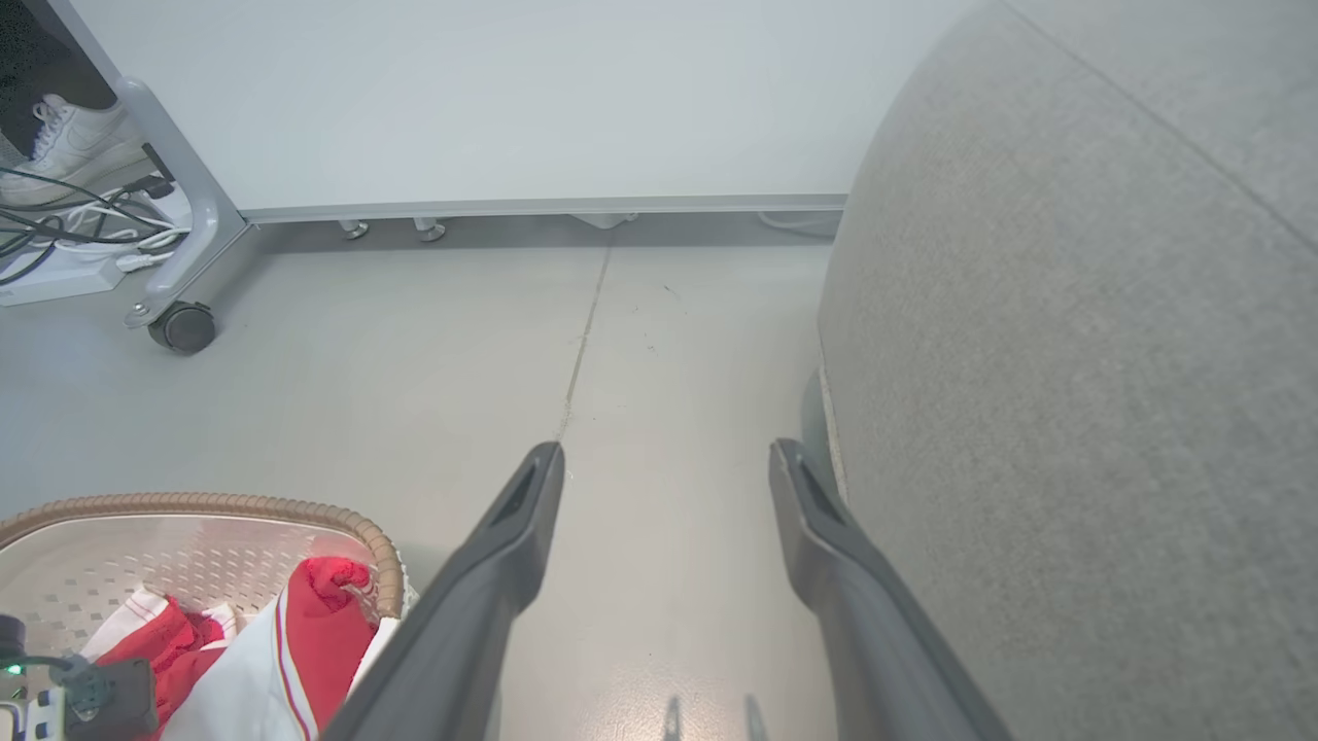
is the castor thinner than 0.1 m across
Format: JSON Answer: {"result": true}
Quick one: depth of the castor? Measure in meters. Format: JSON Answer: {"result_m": 0.559}
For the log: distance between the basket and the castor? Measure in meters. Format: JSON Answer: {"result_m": 0.425}
